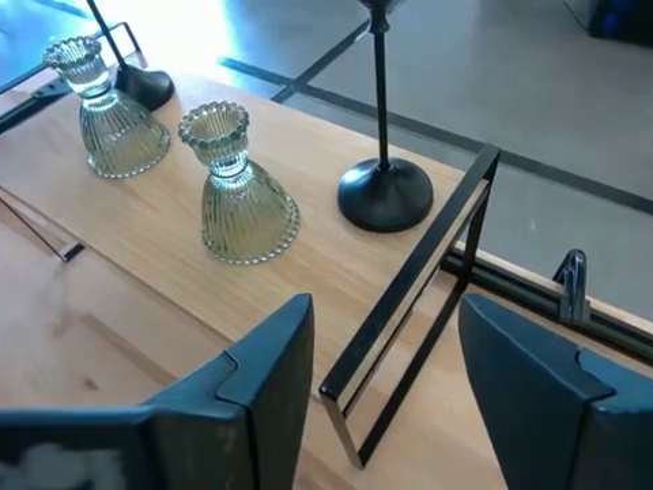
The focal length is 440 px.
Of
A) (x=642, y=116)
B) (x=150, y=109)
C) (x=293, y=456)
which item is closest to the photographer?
(x=293, y=456)

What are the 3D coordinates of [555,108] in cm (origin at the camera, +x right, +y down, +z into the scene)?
(102.8, -61.3, 190.9)

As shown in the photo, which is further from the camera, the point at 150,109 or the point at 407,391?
the point at 150,109

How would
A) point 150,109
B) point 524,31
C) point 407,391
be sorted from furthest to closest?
point 524,31
point 150,109
point 407,391

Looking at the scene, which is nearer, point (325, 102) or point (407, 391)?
point (407, 391)

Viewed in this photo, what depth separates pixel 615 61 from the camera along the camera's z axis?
2072 mm

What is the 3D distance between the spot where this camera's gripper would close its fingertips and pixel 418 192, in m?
0.209

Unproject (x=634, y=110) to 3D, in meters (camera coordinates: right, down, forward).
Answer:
(1.355, -0.589, 1.843)

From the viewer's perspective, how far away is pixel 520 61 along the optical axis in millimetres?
2162

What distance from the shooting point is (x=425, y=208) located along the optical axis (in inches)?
11.89

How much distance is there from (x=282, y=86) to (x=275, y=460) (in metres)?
2.327

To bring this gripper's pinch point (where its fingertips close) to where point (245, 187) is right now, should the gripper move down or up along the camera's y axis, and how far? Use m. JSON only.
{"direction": "up", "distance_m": 0.055}

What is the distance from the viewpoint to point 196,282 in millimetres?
297

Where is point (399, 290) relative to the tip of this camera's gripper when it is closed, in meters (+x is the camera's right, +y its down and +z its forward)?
(0.022, 0.006, 0.129)

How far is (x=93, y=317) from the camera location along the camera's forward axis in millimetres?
468

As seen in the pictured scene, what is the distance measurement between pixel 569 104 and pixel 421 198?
200.9 centimetres

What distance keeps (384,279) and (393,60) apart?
2.255 m

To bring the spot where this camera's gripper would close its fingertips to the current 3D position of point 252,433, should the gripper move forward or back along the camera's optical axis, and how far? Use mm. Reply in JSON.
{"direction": "back", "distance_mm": 51}

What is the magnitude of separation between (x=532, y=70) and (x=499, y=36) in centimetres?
35.8

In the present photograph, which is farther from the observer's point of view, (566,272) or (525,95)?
(525,95)

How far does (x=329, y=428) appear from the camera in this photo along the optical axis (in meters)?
0.373

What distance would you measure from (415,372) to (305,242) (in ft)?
0.564

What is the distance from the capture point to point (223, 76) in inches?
92.08

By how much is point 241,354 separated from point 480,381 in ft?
0.171

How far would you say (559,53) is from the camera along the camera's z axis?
2.165m

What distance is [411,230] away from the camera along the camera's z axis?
0.299 m

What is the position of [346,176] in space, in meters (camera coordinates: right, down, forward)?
(0.015, -0.051, 0.328)
